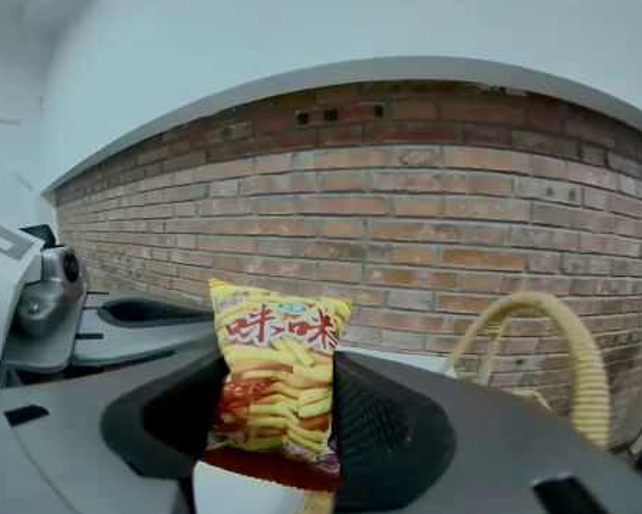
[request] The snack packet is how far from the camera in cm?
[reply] 7.8
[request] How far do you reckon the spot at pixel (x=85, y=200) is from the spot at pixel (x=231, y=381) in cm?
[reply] 163.1
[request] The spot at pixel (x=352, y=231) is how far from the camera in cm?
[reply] 55.4
